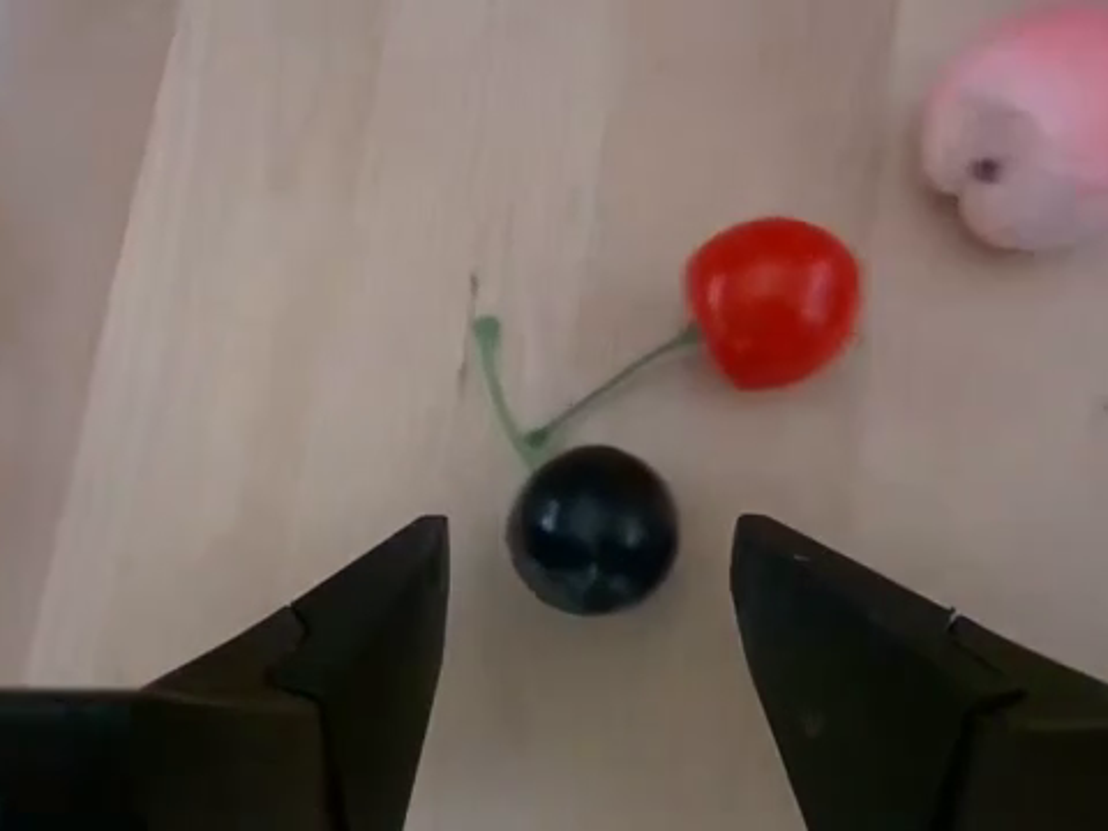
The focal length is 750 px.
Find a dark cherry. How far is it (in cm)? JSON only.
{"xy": [594, 518], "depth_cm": 10.6}
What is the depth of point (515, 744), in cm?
12.0
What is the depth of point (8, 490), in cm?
14.2
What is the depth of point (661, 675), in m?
0.118
